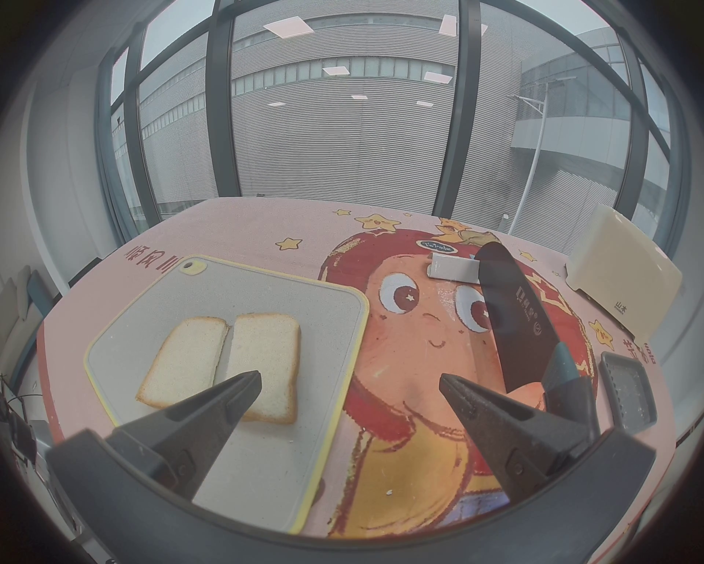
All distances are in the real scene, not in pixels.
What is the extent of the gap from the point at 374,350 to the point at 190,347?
0.439 feet

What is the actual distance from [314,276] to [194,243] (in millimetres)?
227

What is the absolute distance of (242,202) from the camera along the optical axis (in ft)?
1.386

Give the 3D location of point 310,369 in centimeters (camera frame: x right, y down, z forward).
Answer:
(-2.7, 5.8, 11.7)

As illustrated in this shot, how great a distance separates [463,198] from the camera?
918mm

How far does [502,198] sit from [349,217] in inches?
41.86

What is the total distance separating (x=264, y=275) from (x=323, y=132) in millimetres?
1134

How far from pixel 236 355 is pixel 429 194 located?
1.190m

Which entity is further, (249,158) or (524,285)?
(249,158)

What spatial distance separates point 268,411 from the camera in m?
0.087

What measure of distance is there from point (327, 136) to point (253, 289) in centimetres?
114.5

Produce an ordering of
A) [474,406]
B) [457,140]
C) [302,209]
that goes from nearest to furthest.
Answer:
1. [474,406]
2. [302,209]
3. [457,140]

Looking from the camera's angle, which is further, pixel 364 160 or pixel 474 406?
pixel 364 160

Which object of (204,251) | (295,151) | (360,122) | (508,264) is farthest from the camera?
(295,151)

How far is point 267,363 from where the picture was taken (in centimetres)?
10.9

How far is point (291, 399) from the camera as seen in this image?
9.4cm

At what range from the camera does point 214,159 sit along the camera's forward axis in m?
0.987

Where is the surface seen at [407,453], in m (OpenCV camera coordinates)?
(0.031, 0.095, 0.081)

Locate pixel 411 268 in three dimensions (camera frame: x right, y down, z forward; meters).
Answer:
(0.073, -0.016, 0.223)

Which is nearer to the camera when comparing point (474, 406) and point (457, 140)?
point (474, 406)

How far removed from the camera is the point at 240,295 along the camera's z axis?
0.167m

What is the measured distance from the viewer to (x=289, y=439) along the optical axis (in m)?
0.083

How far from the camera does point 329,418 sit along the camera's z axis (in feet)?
0.310
